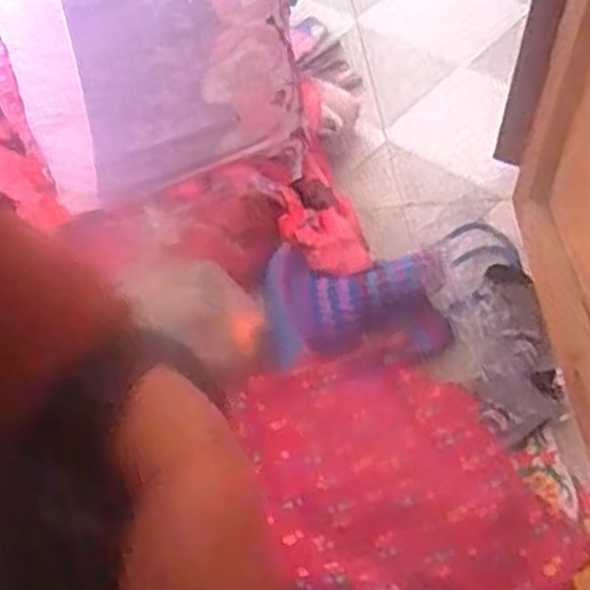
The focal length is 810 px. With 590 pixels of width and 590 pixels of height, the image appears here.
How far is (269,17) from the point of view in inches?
39.31

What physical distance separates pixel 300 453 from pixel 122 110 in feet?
1.534

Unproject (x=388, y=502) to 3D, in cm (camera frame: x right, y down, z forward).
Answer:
(9.0, 20.3, 81.4)

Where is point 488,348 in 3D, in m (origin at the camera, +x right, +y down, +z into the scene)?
(0.218, 0.060, 0.948)

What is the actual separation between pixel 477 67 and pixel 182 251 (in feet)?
2.039

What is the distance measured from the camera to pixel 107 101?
3.214 ft

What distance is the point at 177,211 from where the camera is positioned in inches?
40.01

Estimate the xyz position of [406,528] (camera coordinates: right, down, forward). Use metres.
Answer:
(0.106, 0.224, 0.800)

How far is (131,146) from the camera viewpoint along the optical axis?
99.8 centimetres

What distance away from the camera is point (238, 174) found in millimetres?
1033

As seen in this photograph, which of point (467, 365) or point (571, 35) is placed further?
point (467, 365)

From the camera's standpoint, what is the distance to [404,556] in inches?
31.21

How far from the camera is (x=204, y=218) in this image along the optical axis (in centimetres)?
102.3

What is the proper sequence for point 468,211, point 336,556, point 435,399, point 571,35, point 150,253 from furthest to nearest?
1. point 468,211
2. point 150,253
3. point 435,399
4. point 336,556
5. point 571,35

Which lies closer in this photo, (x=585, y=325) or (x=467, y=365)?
(x=585, y=325)

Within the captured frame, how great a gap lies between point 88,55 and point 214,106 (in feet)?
0.540

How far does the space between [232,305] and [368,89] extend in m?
0.546

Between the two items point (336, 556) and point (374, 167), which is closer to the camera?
point (336, 556)

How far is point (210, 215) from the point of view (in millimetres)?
1024

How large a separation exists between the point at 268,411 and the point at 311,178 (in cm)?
35.9

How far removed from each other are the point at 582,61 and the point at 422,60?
66.8 cm

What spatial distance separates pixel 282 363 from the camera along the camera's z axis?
919 millimetres

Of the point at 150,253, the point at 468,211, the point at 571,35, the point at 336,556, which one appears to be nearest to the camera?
the point at 571,35
